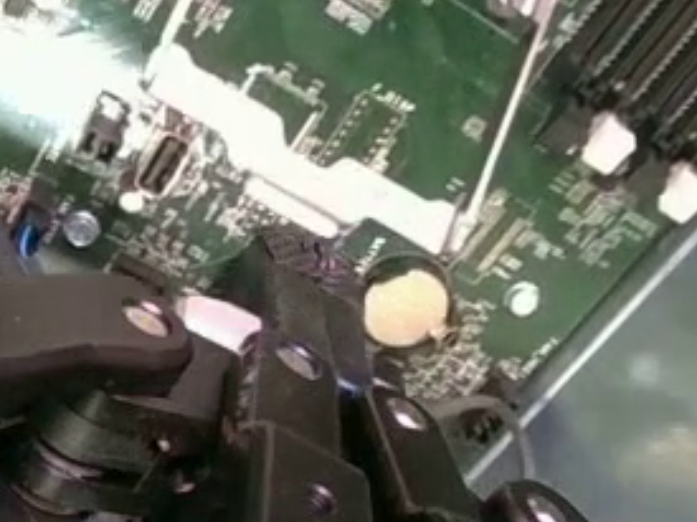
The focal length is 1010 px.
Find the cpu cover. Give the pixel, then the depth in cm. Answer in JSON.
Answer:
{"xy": [305, 198], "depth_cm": 16.6}

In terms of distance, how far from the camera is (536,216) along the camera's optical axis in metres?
0.229

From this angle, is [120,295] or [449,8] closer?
[120,295]

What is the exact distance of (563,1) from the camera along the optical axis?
20.8 cm

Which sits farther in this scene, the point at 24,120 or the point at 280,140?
the point at 24,120

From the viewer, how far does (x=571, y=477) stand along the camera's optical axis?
223 millimetres

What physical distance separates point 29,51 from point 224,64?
0.128 ft

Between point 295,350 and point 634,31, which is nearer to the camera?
point 295,350

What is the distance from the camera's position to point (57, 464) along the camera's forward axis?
10.4cm

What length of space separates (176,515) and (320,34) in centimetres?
12.0

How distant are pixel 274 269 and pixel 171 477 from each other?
0.044 meters

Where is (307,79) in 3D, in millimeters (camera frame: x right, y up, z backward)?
(-9, 36, -208)

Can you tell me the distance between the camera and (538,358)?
0.247 meters

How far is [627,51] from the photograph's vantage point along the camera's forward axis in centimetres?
21.0

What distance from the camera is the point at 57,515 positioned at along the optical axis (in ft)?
0.340

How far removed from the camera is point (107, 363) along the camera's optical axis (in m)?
0.102

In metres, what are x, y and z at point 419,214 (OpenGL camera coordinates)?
(0.012, 0.008, -0.176)
